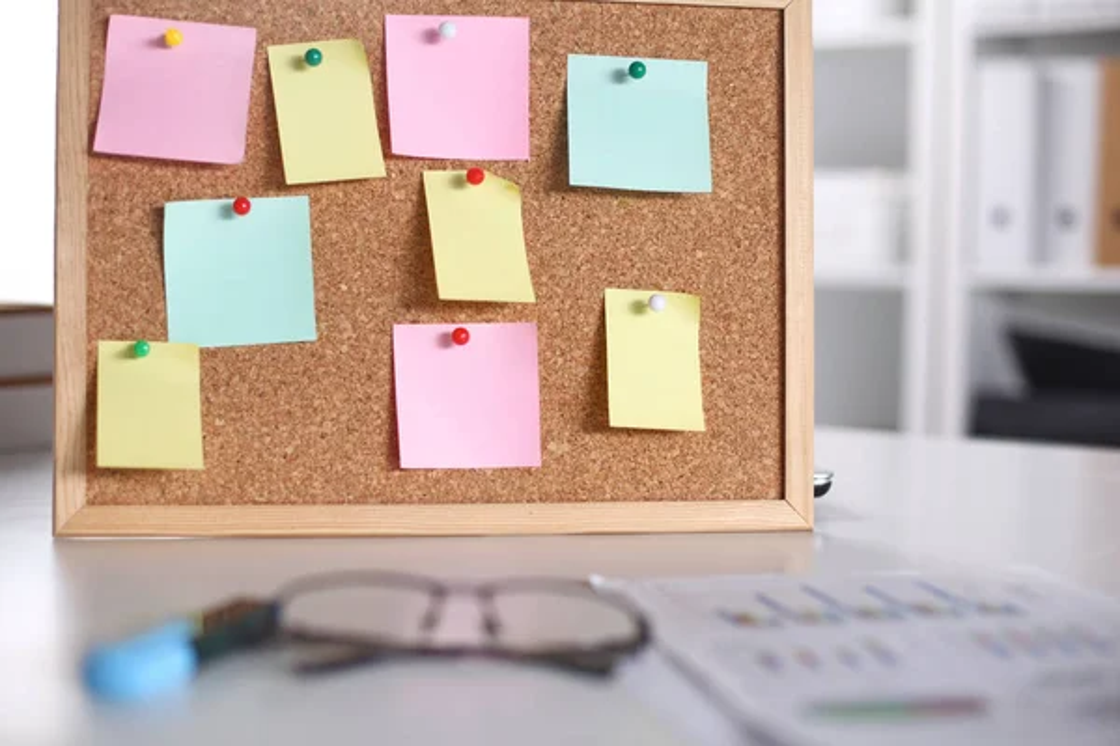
Q: How far from the yellow sticky note at x=325, y=112 is the pink sticky note at x=176, y=90? Tell me briefly.
A: roughly 78 mm
Q: Estimate the physical length of the yellow sticky note at x=325, y=112 from the picture. Answer in a sentence.
A: I'd guess 74 mm.
Q: the pink sticky note at x=176, y=90 how wide
Tell me briefly.
A: Maybe 77 mm.
Q: Say the depth of the teal sticky note at x=239, y=273. Tell me briefly.
A: 951 mm, roughly.
Q: teleop here, will the teal sticky note at x=239, y=273 fit between the pads at 39 mm open? Return a boolean.
A: false
Q: To grasp the yellow sticky note at x=325, y=112, what opening width is needed? Tell me briefly.
A: About 50 mm, judging by the image.
